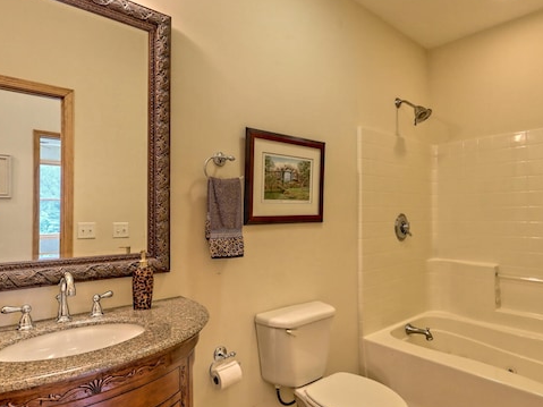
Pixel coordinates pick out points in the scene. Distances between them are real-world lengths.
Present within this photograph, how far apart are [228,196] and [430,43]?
235 cm

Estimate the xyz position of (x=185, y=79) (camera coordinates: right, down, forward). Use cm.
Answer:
(-37, -54, 160)

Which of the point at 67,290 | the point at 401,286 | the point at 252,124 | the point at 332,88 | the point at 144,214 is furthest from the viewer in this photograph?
the point at 401,286

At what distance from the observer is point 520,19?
2.46m

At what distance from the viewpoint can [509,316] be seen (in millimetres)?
2433

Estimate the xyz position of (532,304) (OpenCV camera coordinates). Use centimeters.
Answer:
(181, 70, 236)

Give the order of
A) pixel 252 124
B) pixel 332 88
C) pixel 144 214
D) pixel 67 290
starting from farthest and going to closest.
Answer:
1. pixel 332 88
2. pixel 252 124
3. pixel 144 214
4. pixel 67 290

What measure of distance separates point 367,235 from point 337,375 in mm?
910

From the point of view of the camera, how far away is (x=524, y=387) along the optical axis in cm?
164

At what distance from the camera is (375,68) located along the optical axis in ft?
8.23

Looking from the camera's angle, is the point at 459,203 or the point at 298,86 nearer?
the point at 298,86

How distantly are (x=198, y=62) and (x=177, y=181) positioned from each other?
0.55 metres

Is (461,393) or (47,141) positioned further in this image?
(461,393)

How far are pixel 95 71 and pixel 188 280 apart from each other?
911mm

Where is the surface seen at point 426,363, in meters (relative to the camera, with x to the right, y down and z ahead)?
(0.89, 0.92, 1.98)

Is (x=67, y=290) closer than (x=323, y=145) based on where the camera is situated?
Yes

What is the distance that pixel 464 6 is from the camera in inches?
92.7

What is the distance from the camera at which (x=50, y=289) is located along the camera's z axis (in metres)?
1.28

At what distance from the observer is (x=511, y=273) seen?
247 cm

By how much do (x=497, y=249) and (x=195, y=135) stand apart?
230cm

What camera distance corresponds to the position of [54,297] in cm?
128

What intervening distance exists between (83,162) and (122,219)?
25 cm

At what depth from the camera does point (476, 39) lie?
2.69 metres
